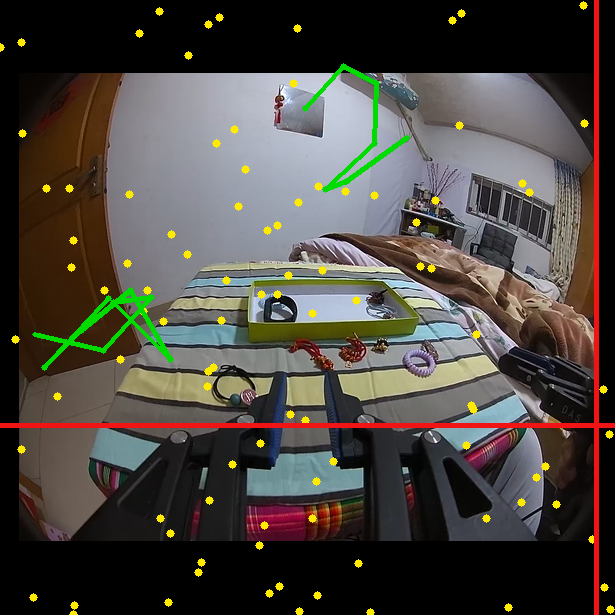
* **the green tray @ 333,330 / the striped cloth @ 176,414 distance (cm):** 23.5
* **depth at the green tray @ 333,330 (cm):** 31.9
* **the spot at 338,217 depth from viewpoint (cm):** 172.1
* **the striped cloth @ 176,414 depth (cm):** 19.4
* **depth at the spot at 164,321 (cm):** 33.3
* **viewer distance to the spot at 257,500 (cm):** 13.3
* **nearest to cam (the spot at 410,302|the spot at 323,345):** spot at 323,345
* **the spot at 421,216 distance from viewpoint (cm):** 208.2
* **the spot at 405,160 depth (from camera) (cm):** 178.4
